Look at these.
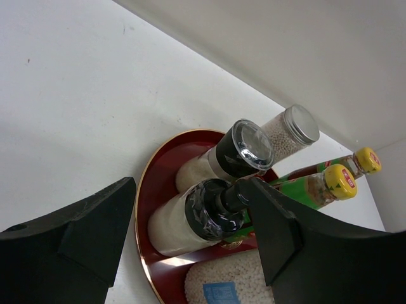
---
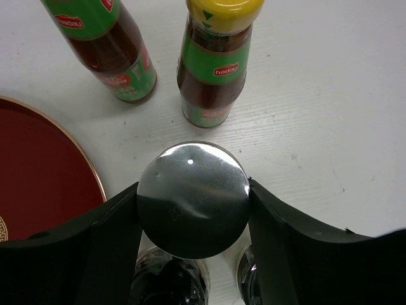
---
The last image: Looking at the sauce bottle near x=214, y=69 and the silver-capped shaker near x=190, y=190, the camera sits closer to the silver-capped shaker.
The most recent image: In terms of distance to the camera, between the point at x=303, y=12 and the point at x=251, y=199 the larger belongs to the point at x=303, y=12.
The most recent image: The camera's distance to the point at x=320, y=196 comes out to 27.7 centimetres.
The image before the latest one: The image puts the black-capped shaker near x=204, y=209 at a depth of 22.0 centimetres.
